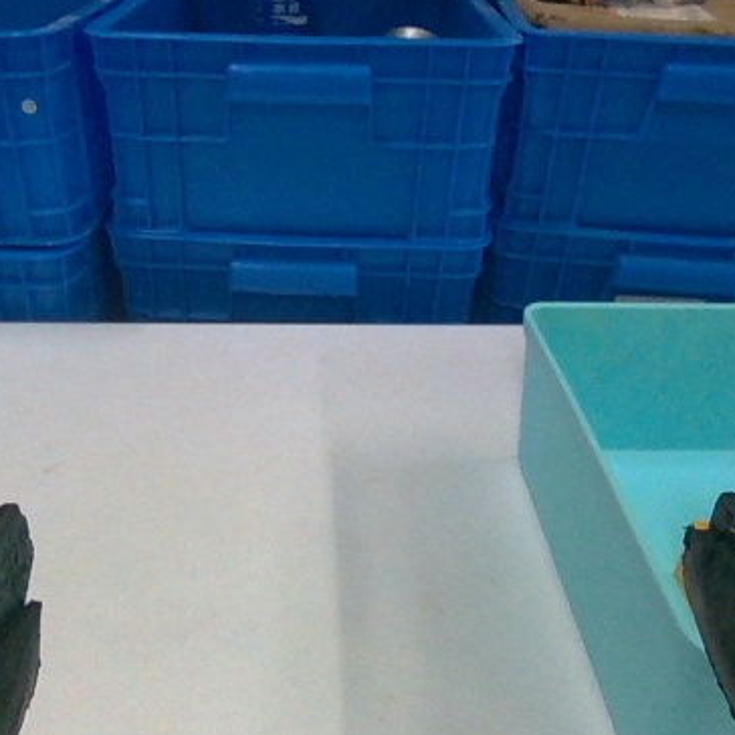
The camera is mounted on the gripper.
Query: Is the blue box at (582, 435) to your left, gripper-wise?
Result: No.
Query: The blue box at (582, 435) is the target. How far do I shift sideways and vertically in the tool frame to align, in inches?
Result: 4.6 in right; 5.9 in down.
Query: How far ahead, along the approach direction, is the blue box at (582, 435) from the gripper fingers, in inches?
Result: 8.2 in forward.
